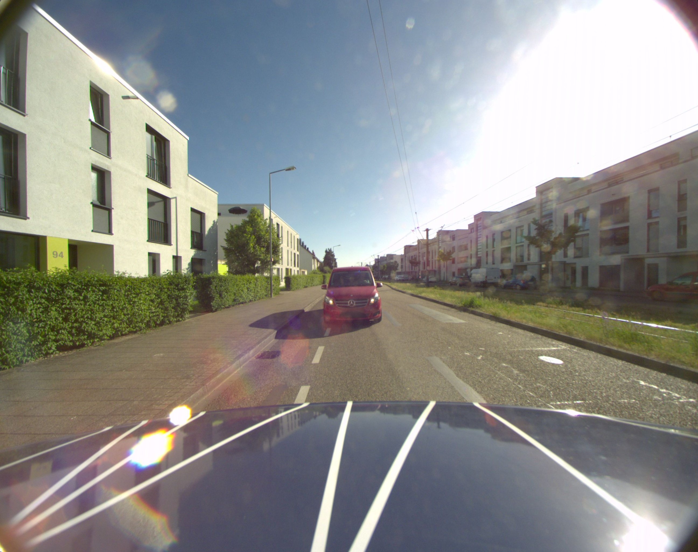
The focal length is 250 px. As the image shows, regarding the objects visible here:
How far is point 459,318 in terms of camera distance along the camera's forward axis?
8800mm

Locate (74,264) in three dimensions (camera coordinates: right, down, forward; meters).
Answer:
(-10.24, -0.53, 9.11)

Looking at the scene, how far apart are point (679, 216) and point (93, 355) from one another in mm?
33887

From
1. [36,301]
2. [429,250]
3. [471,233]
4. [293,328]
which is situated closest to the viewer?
[36,301]

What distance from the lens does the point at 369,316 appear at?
305 inches

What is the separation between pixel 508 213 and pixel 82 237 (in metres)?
48.5

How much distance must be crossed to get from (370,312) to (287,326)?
2751mm

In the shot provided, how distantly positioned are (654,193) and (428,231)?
18.4 meters

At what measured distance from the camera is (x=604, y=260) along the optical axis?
79.2 ft

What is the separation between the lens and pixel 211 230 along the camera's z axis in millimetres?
15914

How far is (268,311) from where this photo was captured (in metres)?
10.8

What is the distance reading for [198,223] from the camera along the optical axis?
1482 cm

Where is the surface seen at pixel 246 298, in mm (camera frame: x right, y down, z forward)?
(-5420, 1029, 12796)

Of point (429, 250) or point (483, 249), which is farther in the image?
point (429, 250)

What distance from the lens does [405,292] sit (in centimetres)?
2034

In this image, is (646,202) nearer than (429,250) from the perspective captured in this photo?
Yes

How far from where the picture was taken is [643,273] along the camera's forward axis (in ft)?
68.8

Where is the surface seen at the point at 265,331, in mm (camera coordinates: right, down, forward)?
(-2508, 1551, 7287)

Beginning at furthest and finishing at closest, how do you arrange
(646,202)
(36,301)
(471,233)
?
1. (471,233)
2. (646,202)
3. (36,301)

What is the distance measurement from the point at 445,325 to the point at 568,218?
104 ft

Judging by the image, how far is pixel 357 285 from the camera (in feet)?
32.2

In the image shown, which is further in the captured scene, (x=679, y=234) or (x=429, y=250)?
(x=429, y=250)

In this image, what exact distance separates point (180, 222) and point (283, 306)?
707 centimetres
